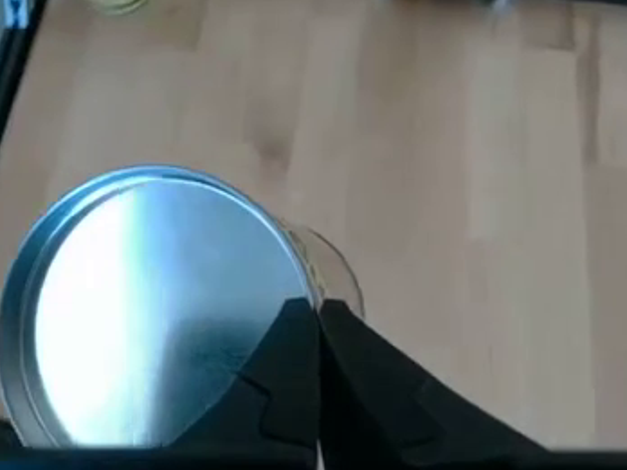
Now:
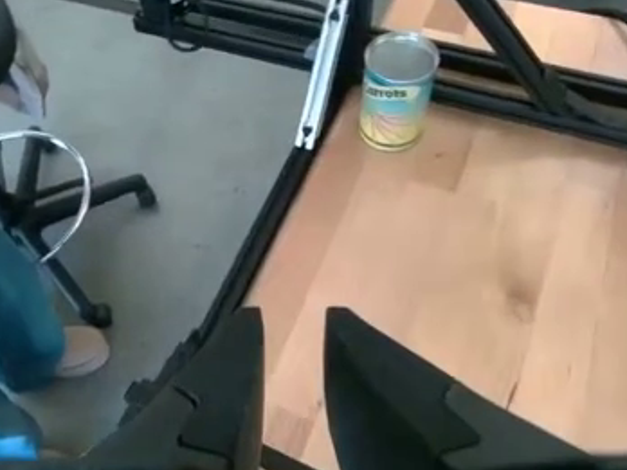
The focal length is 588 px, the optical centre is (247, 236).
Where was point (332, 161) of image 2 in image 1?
[54, 37]
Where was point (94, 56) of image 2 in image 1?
out of view
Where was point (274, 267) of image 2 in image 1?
[4, 175]
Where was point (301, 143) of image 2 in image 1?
[13, 21]
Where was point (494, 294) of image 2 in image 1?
[248, 156]
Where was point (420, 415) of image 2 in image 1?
on the gripper
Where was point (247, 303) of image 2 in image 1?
out of view
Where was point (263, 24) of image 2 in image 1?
out of view
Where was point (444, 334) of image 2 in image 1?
hidden
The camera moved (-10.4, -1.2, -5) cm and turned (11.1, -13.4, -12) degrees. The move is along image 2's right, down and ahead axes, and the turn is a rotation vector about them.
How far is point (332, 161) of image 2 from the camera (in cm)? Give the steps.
In image 1: (54, 37)
Lens distortion: small
Corrected for the turn = (54, 37) rotated by (-11.1, 13.4, 12) degrees = (233, 144)
Parallax in x = 233 - 332 = -99 px
Pixels from centre = 233 - 247 = -14 px
Depth = (focal length * move right - pixels from centre * move ahead) / parallax = (588 * (-10.4) - (-14) * (-5)) / (-99) = (-6115.2 - 70) / (-99) = -6185.2 / (-99) = 62.5 cm
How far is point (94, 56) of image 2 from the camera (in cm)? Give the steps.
In image 1: out of view, so can't triangulate
Depth ≈ 199.4 cm
